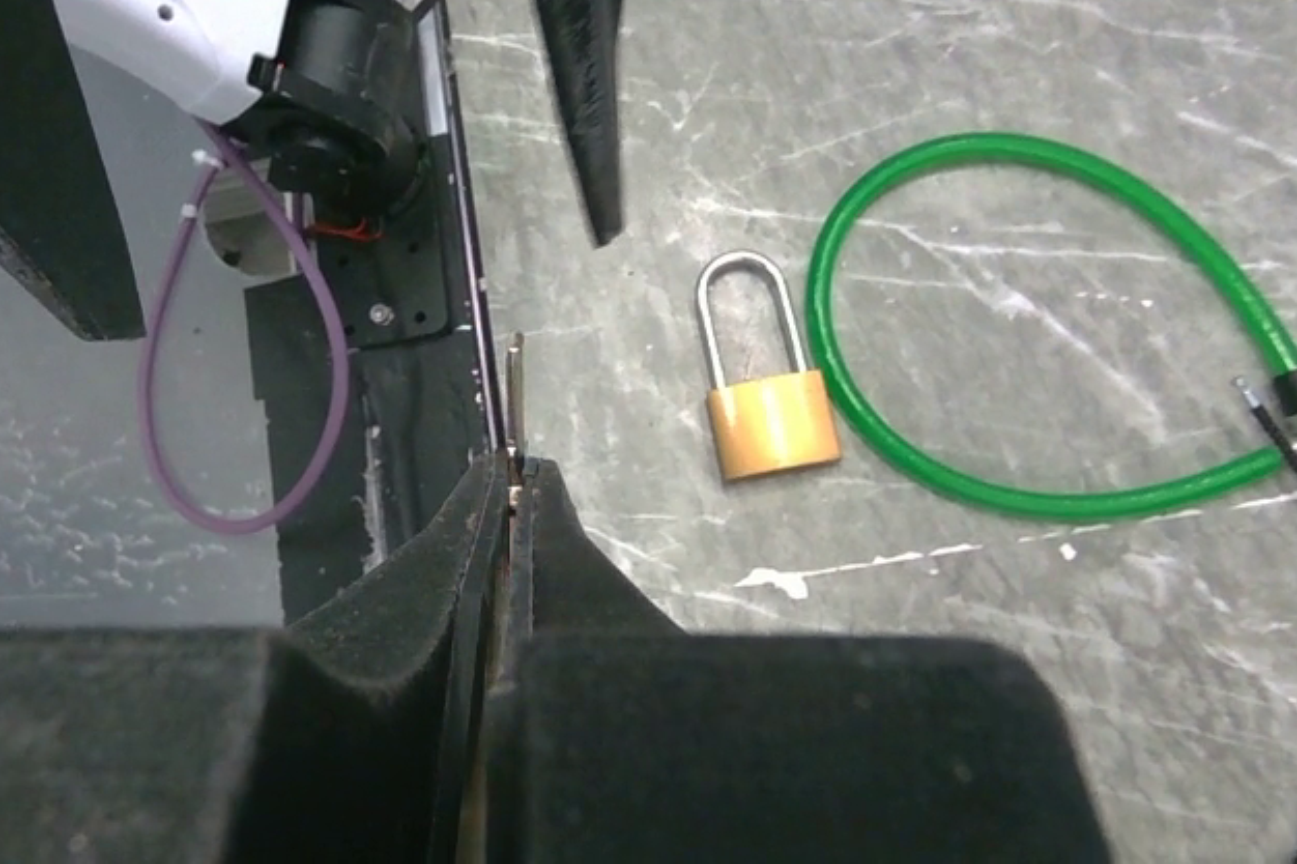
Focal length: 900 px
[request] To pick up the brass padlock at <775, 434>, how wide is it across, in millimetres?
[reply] 47 millimetres
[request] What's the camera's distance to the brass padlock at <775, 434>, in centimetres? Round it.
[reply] 43 centimetres
